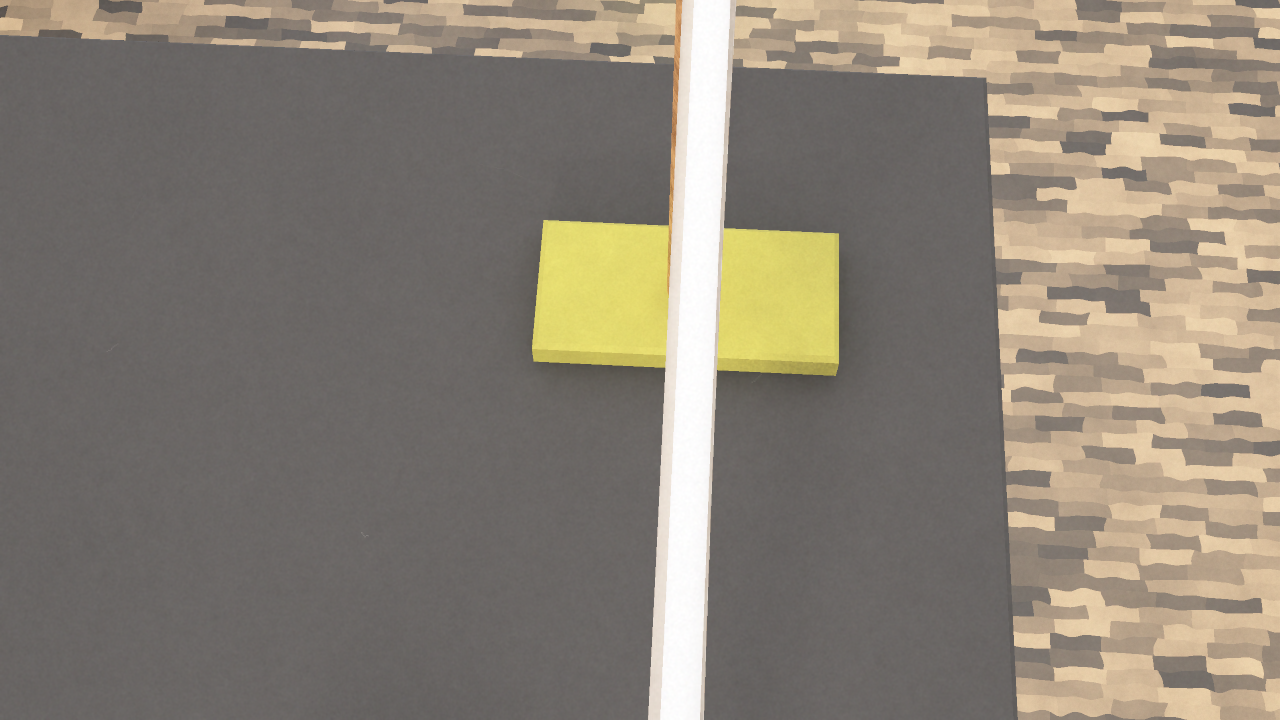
From the look of it, the surface at (807, 360) is 58.8 cm from the camera.
The estimated depth of the surface at (792, 297) from the camera is 59.7 cm.
The image puts the surface at (62, 249) at a depth of 62.3 cm.
Along the camera's viewing axis, the surface at (293, 553) is 57.0 cm out.
The surface at (539, 392) is at a depth of 59.7 cm.
